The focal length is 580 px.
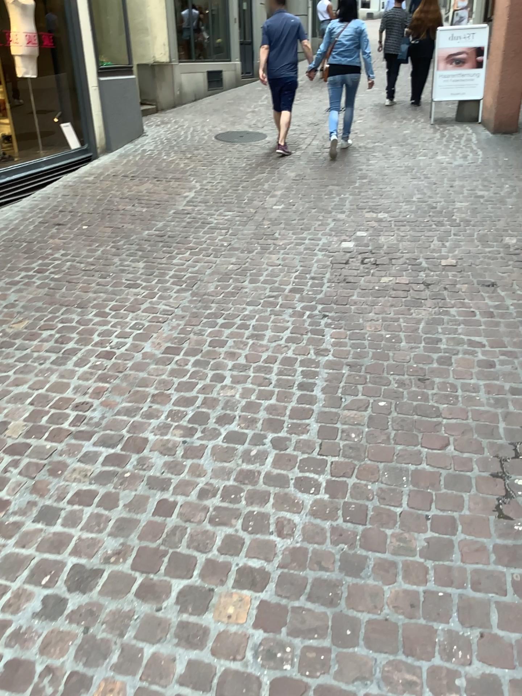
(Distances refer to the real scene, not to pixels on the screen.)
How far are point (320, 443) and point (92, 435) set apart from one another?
0.96 m

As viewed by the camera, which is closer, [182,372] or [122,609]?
[122,609]

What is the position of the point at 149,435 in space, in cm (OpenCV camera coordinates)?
(-46, 40, 243)

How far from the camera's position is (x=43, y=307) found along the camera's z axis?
3.53 metres

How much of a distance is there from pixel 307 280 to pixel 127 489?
201cm

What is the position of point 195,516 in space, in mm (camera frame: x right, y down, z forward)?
(-223, 614, 2012)

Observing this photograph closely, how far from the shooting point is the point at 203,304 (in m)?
3.50

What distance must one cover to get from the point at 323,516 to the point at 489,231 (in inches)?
124

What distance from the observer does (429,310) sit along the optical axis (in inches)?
130

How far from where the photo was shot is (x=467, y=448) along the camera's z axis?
2252mm

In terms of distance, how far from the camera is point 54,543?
1940mm

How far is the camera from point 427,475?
7.00ft

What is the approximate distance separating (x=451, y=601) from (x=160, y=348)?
1.90m

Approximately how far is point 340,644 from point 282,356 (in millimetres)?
1546

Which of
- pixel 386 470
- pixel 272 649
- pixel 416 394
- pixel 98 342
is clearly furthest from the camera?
pixel 98 342

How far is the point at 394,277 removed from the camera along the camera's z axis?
370cm

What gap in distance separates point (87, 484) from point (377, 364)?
1452 millimetres

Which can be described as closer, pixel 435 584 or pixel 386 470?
pixel 435 584

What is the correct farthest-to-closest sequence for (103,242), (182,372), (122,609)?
1. (103,242)
2. (182,372)
3. (122,609)

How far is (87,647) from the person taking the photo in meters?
1.61

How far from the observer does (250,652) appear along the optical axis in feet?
5.17

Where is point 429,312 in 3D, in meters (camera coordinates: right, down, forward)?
(0.96, -0.16, 3.27)
